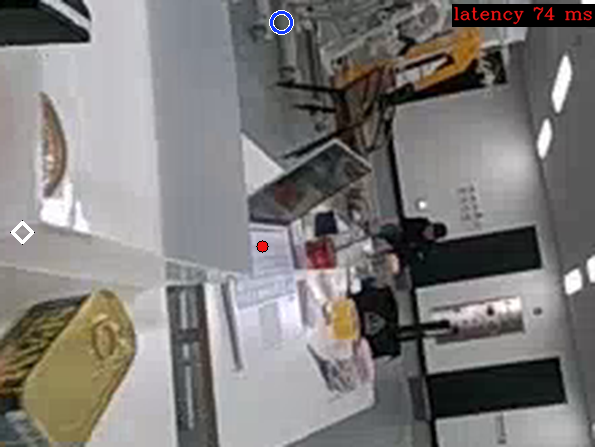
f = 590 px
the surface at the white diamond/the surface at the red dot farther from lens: the surface at the red dot
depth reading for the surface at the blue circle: 431 cm
